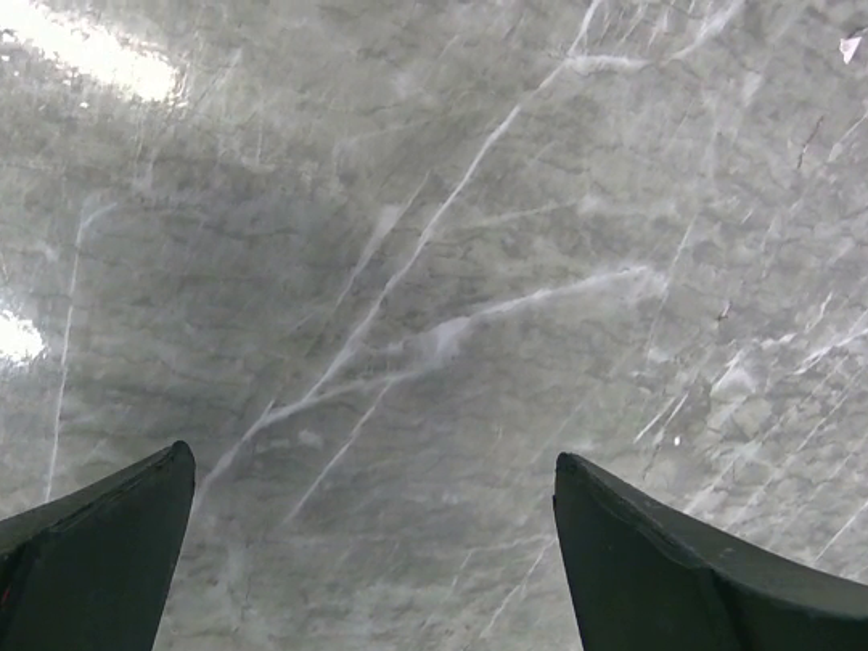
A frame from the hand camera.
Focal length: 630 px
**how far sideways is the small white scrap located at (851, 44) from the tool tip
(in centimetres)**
17.1 centimetres right.

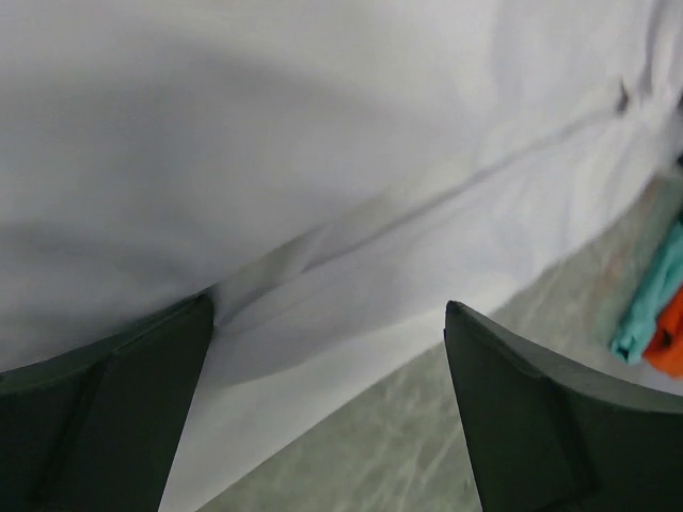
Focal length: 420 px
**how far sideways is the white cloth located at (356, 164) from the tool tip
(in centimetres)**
1.2 centimetres right.

